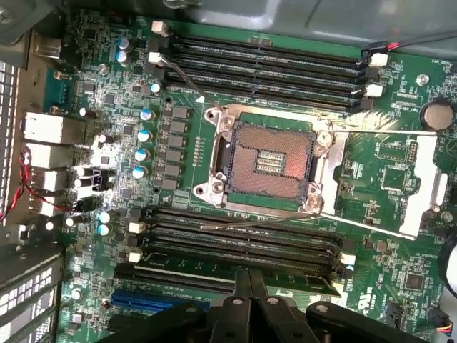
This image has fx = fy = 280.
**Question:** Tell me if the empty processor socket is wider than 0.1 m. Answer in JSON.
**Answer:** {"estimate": false}

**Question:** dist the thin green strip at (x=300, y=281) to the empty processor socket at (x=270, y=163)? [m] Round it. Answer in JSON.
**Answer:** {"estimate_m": 0.08}

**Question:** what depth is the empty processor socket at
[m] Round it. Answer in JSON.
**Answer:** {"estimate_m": 0.20}

